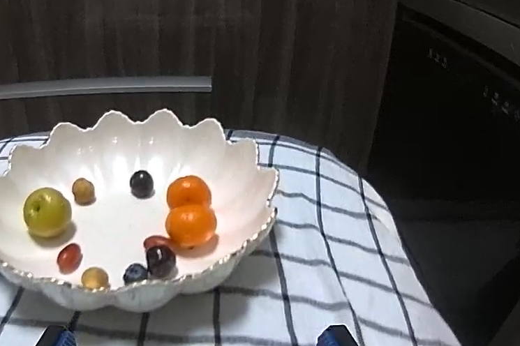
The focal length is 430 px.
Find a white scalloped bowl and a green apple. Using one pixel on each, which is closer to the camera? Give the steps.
White scalloped bowl: pixel (110, 229), depth ≈ 42.8 cm
Green apple: pixel (48, 213), depth ≈ 38.9 cm
Compare the depths: 38.9 < 42.8
Answer: green apple
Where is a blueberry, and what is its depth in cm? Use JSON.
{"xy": [141, 182], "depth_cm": 46.0}
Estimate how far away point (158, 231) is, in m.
0.42
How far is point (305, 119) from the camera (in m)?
1.00
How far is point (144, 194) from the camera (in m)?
0.47
